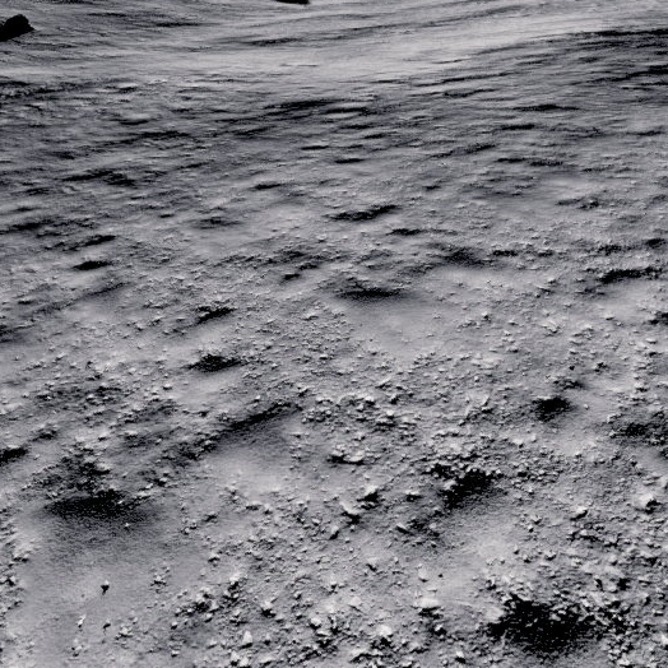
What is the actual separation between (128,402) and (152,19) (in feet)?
167

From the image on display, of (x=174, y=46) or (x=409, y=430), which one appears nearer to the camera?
(x=409, y=430)

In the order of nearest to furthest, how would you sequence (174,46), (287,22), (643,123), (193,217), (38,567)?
(38,567) → (193,217) → (643,123) → (174,46) → (287,22)

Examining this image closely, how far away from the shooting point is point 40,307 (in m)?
6.70

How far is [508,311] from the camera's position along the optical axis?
543cm

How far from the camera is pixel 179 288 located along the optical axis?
6.68m

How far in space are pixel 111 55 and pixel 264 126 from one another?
2244 cm

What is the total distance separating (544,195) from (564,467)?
19.7ft

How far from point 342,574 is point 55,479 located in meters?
3.07

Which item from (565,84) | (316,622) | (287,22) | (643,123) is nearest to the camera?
(316,622)

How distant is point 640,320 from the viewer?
16.6 ft

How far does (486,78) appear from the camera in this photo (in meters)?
15.8

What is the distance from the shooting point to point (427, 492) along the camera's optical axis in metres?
3.76

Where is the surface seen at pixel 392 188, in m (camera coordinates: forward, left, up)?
(8.77, -1.29, 3.23)

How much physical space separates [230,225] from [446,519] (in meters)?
6.77

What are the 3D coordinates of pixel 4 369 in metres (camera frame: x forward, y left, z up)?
(5.66, 4.47, -0.46)

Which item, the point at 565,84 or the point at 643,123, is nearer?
the point at 643,123

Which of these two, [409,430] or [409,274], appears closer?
[409,430]

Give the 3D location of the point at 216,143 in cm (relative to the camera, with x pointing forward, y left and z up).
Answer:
(1246, 367, 598)

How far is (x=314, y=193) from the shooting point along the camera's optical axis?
900 cm

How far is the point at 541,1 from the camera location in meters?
38.7

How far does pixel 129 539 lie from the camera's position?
3755 mm

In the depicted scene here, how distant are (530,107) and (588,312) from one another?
1016 centimetres
